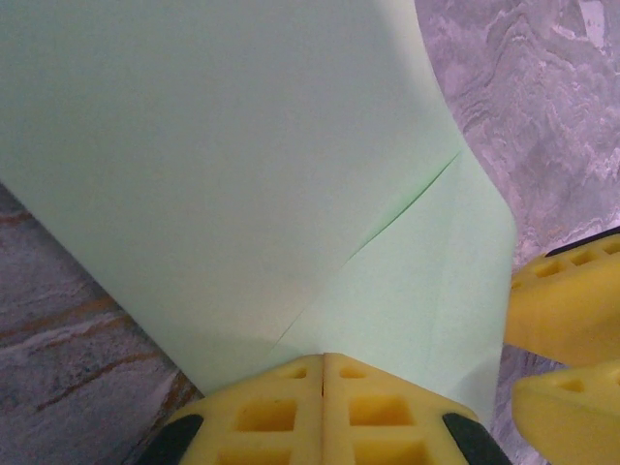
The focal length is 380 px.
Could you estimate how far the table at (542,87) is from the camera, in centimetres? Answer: 15.4 cm.
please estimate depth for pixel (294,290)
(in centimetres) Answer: 8.7 cm.
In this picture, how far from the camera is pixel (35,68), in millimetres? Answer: 53 mm.
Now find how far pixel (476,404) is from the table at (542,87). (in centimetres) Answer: 13.1 cm.
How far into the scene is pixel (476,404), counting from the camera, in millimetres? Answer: 151 mm.
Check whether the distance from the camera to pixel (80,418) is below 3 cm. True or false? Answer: False.
